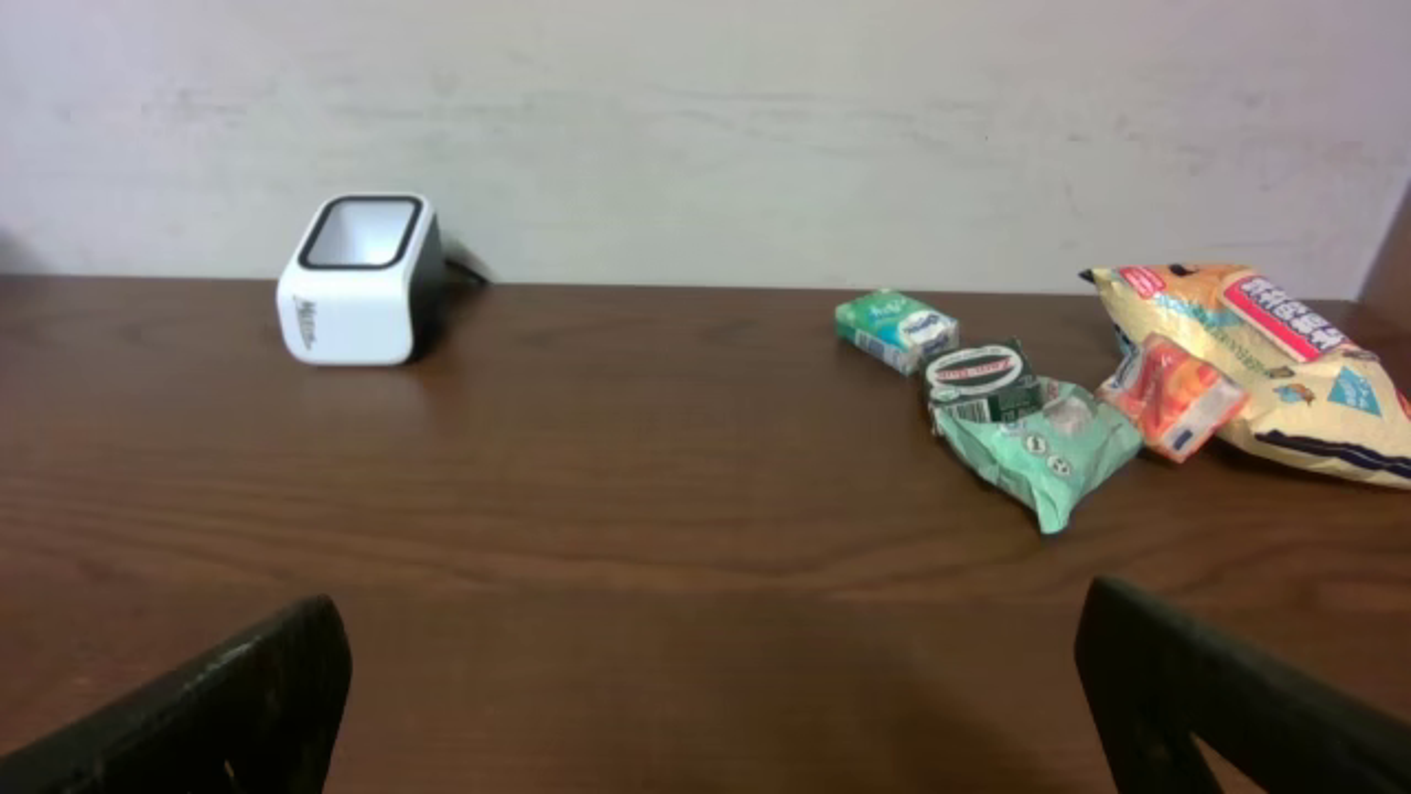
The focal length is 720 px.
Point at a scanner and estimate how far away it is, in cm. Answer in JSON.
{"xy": [360, 281], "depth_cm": 45.7}
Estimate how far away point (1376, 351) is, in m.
0.555
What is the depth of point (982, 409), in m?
0.414
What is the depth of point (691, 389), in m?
0.481
